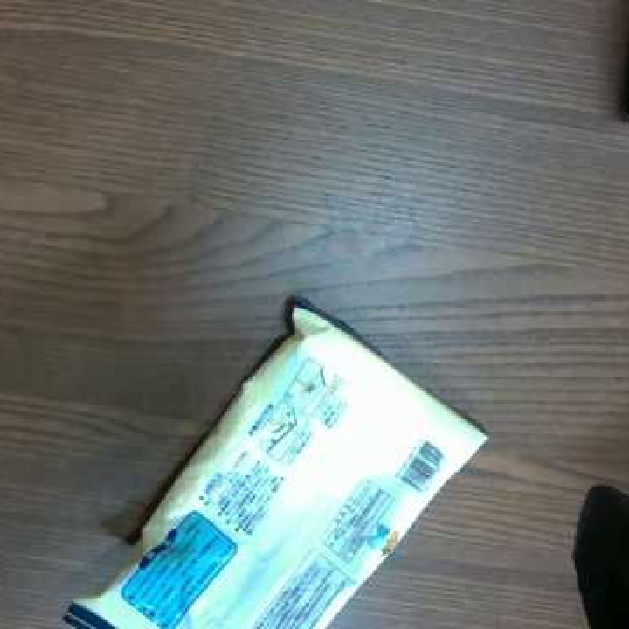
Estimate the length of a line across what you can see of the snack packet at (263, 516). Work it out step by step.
Actual size ≈ 11.6 cm
Opposite edges: (189, 461), (357, 586)
Size in the image = sqrt((357 - 189)^2 + (586 - 461)^2) = 209 px
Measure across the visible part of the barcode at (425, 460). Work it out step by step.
Actual size ≈ 2.4 cm
Opposite edges: (412, 484), (434, 447)
Size in the image = sqrt((434 - 412)^2 + (484 - 447)^2) = 43 px
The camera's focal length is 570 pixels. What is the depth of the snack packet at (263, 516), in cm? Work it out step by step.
Distance = focal length * actual size / size in the image = 570 * 11.6 / 209 = 31.6 cm
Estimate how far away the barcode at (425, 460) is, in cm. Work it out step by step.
Distance = focal length * actual size / size in the image = 570 * 2.4 / 43 = 31.8 cm
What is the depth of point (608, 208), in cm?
34.6
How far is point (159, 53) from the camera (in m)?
0.326
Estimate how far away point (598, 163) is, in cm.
34.4
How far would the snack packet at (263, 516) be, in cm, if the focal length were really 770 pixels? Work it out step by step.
Distance = focal length * actual size / size in the image = 770 * 11.6 / 209 = 42.7 cm
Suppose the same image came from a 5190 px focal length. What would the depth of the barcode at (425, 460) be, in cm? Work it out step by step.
Distance = focal length * actual size / size in the image = 5190 * 2.4 / 43 = 289.7 cm
